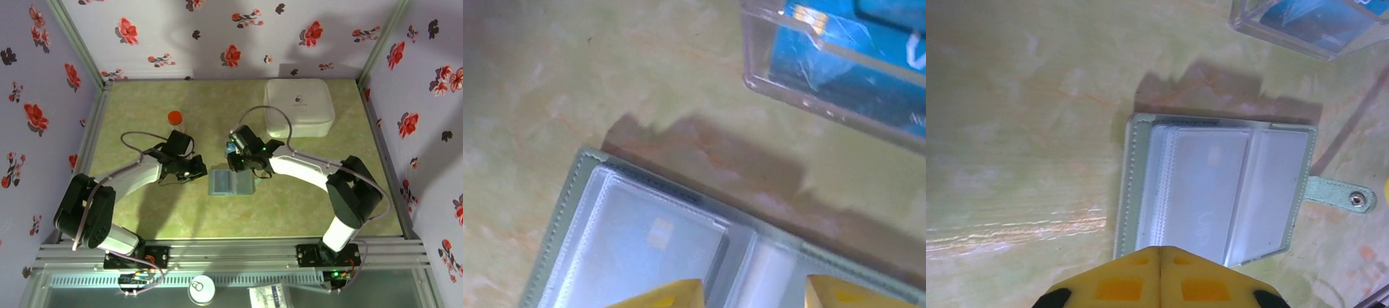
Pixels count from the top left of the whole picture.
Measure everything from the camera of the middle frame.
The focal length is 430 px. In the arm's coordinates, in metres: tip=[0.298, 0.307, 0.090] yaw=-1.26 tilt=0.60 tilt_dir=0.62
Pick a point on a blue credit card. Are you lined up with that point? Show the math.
Blue credit card: at (918, 55)
Where the gripper would land if lowered vertically: (792, 252)
Offset right in the image: about 0.046 m
Offset up in the image: about 0.065 m
Image right, in the arm's axes = (cos(yaw), sin(yaw)) = (cos(-1.26), sin(-1.26)) = (0.306, -0.952)
Image up, in the arm's axes = (-sin(yaw), cos(yaw)) = (0.952, 0.306)
Move = offset right * image right + offset up * image up = 0.046 * (0.306, -0.952) + 0.065 * (0.952, 0.306) = (0.076, -0.024) m
Target = tip + move = (0.298, 0.307) + (0.076, -0.024) = (0.374, 0.283) m
Length of the move = sqrt(0.076^2 + (-0.024)^2) = 0.080 m
Lined up (within 0.02 m)? 0.080 >= 0.02, so no
